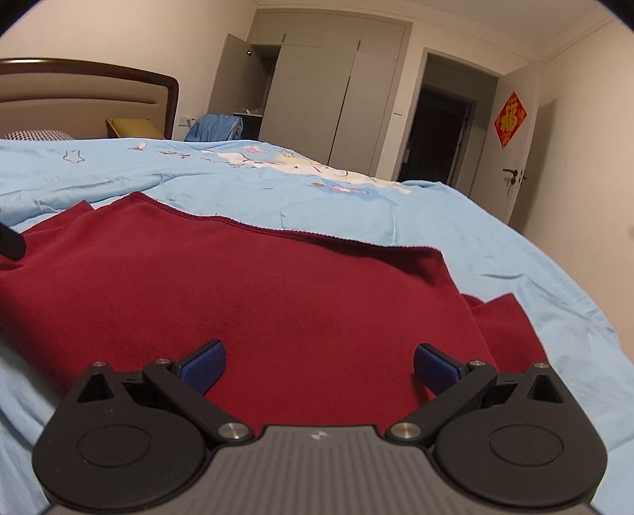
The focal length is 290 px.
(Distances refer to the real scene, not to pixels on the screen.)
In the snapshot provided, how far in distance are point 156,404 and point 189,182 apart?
54.3 centimetres

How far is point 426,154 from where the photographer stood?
3.824m

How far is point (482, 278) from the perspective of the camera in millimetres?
386

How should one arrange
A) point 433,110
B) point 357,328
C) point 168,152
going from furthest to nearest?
point 433,110, point 168,152, point 357,328

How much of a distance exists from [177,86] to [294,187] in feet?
6.557

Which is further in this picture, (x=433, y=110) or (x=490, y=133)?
(x=433, y=110)

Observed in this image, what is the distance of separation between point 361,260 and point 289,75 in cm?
304.6

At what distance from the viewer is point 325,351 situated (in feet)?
0.552

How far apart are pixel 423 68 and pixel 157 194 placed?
2.916m

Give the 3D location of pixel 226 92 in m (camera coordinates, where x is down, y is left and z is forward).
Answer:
(-1.935, 1.017, 2.596)

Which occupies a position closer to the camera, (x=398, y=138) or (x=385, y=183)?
(x=385, y=183)

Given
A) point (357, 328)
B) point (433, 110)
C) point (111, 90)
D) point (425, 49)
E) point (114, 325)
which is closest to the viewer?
point (114, 325)

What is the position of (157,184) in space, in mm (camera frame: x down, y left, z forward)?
(-168, 310, 477)

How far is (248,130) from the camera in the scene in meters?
2.908

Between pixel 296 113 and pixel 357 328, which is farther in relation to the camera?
pixel 296 113

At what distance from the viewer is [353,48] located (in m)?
2.303

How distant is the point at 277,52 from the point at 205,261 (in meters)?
3.503

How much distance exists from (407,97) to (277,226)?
8.995ft

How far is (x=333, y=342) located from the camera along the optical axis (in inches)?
6.83

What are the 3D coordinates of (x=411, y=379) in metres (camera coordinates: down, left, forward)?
(0.060, -0.051, 0.153)

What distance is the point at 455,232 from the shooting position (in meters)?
0.587

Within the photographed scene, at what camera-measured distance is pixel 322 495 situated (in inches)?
1.64

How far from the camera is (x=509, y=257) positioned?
50.8cm
